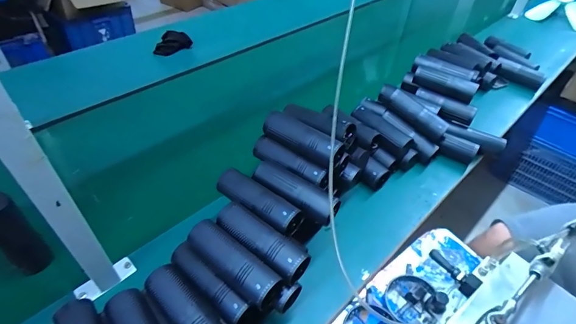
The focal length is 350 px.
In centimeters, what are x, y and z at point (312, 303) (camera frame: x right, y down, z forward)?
(4.4, 25.7, 63.4)

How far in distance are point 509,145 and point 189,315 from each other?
6.126 feet

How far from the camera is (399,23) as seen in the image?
6.769 feet

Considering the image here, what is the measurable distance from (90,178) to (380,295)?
0.675m

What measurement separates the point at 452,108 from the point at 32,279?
1023 millimetres

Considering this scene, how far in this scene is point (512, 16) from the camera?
1717 millimetres

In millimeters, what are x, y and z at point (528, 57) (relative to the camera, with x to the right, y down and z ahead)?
(897, -389, 1301)

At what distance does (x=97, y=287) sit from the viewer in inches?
24.83

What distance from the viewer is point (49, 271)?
65.1 centimetres

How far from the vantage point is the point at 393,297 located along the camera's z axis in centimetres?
66.7

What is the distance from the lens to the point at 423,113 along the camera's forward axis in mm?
888

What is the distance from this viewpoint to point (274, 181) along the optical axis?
63.0cm

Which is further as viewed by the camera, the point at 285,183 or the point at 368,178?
the point at 368,178

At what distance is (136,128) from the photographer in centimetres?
110.8

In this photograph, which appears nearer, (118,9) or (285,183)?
(285,183)

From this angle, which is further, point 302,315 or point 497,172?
point 497,172

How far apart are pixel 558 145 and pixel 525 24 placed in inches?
23.61

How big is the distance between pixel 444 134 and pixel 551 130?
113.2 centimetres

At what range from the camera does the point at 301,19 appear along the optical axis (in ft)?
5.379

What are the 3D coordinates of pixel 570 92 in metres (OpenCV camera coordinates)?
(1.249, -0.308, 1.546)

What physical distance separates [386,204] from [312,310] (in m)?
0.311

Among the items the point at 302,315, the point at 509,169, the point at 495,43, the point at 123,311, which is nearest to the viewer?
the point at 123,311

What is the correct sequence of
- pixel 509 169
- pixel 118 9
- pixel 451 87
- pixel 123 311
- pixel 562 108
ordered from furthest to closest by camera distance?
pixel 118 9, pixel 509 169, pixel 562 108, pixel 451 87, pixel 123 311
